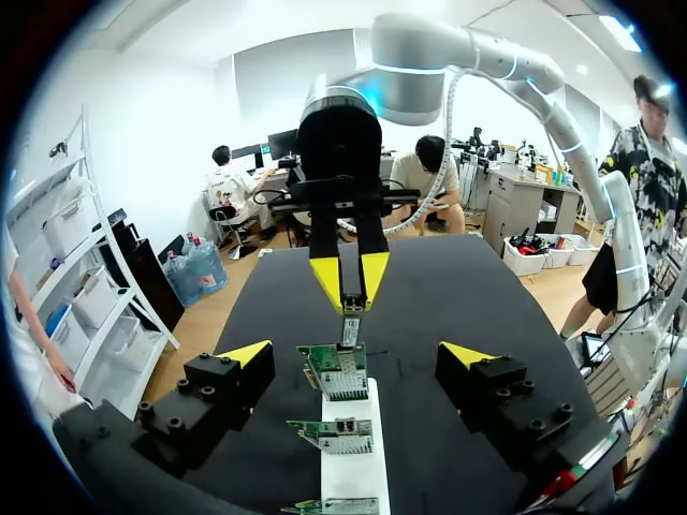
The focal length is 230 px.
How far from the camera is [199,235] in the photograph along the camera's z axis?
2.18m

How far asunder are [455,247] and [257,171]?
2.60 meters

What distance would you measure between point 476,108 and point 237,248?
3437 millimetres

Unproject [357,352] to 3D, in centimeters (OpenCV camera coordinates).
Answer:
(0.4, 8.6, 20.5)

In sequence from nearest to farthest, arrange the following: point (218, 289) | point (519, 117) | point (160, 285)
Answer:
point (160, 285), point (218, 289), point (519, 117)

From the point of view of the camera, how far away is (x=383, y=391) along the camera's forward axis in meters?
0.29

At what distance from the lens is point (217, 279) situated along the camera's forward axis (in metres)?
1.73

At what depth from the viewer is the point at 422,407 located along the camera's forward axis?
0.26 meters

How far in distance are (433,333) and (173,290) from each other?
1955 mm

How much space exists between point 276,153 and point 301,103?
2.473ft

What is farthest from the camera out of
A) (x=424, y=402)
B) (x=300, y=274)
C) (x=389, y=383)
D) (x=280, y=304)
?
(x=300, y=274)

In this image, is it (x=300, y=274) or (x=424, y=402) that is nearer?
(x=424, y=402)

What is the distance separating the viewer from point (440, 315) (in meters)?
0.40

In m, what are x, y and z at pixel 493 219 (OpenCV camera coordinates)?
(1.285, -0.397, 1.773)

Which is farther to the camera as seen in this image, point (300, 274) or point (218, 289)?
point (218, 289)

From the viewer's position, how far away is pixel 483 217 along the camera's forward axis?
2435mm

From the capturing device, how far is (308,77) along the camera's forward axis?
6.923 ft

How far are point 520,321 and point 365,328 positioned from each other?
31.6 cm

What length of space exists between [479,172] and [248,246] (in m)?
2.67

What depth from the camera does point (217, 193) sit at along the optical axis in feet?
6.26

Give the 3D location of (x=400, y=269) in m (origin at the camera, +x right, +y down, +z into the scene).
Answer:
(0.114, 0.018, 0.539)

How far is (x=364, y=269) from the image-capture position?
17.4cm

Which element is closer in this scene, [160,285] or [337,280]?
[337,280]
